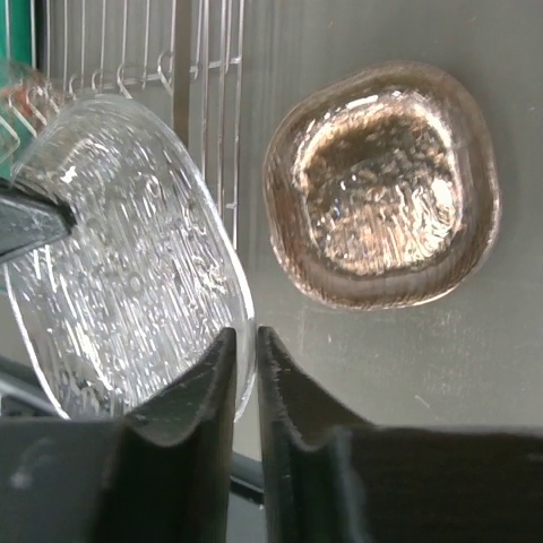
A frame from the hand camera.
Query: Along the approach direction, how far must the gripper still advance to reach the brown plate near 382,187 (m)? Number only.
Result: 0.143
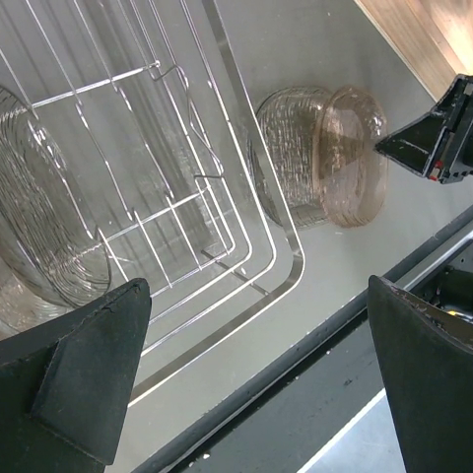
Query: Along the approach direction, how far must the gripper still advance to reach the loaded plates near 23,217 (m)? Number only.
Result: 0.117
